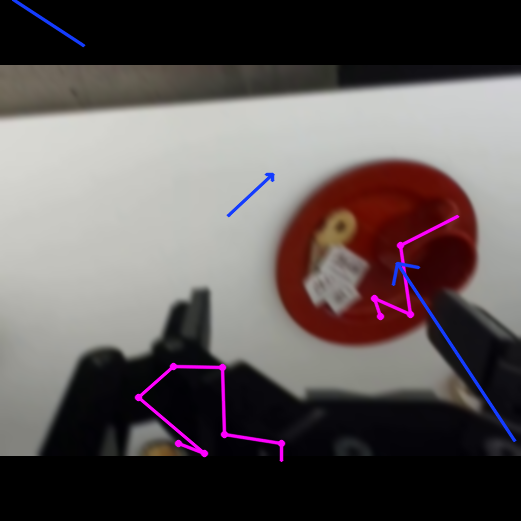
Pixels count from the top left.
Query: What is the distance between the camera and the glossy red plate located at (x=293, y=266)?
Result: The depth is 50.6 centimeters.
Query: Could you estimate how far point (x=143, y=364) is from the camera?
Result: 11.4 centimeters, roughly.
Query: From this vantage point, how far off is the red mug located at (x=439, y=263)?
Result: I'd estimate 51.0 centimeters.
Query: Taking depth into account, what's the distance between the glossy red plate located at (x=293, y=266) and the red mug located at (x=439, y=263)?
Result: I get 18.2 centimeters.
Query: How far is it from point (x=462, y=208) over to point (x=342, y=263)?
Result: 15.7 centimeters or so.
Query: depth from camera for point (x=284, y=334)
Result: Somewhere near 56.8 centimeters.
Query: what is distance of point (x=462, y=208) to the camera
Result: Estimated at 49.7 centimeters.
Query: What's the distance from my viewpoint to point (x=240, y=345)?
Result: Roughly 56.5 centimeters from the viewpoint.
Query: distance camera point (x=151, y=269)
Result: Roughly 49.4 centimeters.
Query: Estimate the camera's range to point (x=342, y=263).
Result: The depth is 52.4 centimeters.
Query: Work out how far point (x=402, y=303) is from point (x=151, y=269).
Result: approx 34.8 centimeters
